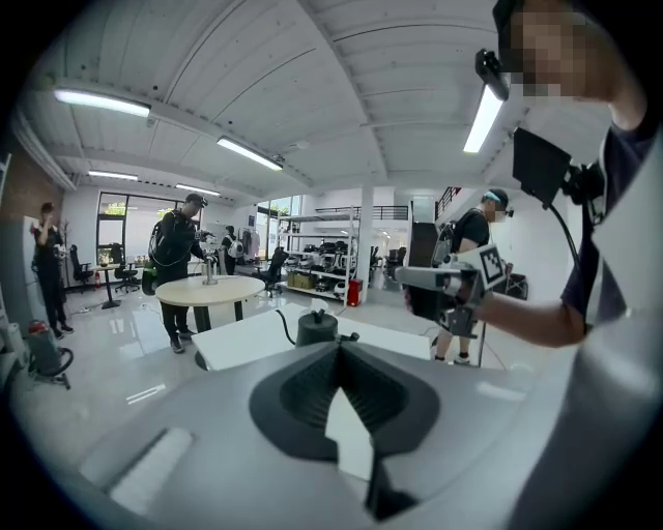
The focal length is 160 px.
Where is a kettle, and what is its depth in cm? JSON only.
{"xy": [315, 327], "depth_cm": 35.2}
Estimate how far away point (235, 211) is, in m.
4.973
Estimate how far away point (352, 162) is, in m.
2.709
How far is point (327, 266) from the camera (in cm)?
324.4
